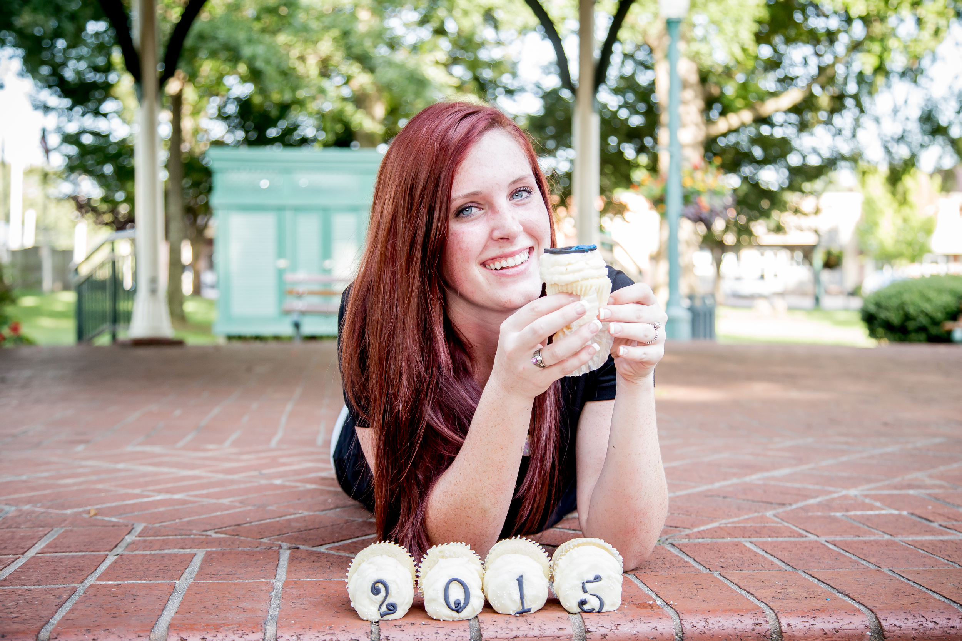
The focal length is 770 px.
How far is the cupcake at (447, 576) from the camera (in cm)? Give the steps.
Edges: (451, 542), (451, 620)
Real size ~ 15.6 cm
Size in pixels = 620 - 542 = 78 px
Depth = focal length * real size / size in pixels = 770 * 15.6 / 78 = 154.0 cm
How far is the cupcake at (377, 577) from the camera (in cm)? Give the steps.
Edges: (378, 542), (378, 620)
Real size ~ 15.5 cm
Size in pixels = 620 - 542 = 78 px
Depth = focal length * real size / size in pixels = 770 * 15.5 / 78 = 153.0 cm
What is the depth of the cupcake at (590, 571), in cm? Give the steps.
Edges: (587, 537), (587, 612)
Real size ~ 15.2 cm
Size in pixels = 612 - 537 = 75 px
Depth = focal length * real size / size in pixels = 770 * 15.2 / 75 = 156.1 cm
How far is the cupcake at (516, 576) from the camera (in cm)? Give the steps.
Edges: (516, 537), (516, 615)
Real size ~ 15.7 cm
Size in pixels = 615 - 537 = 78 px
Depth = focal length * real size / size in pixels = 770 * 15.7 / 78 = 155.0 cm
